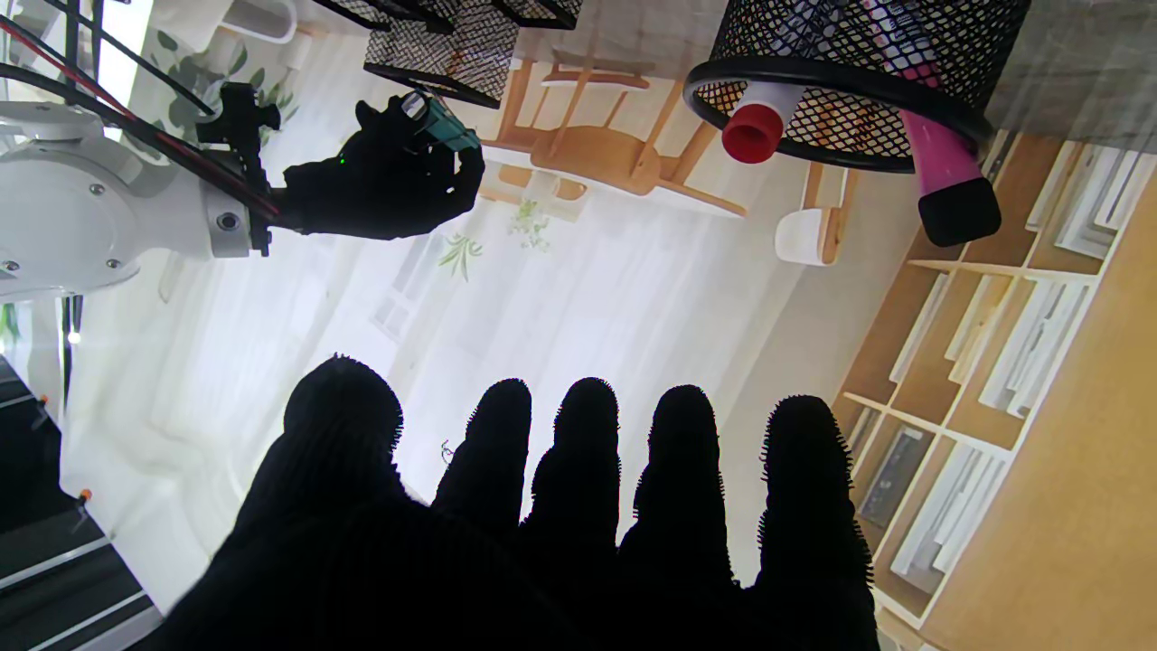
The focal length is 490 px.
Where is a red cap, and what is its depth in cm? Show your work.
Position in the image: (753, 132)
Endpoints: (728, 121), (777, 146)
Size in pixels = √((777 - 728)² + (146 - 121)²) = 55 px
True size ≈ 1.4 cm
Distance = focal length × true size / size in pixels = 490 × 1.4 / 55 = 12.5 cm
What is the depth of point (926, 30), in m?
0.126
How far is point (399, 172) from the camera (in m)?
0.365
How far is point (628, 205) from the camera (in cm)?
49.6
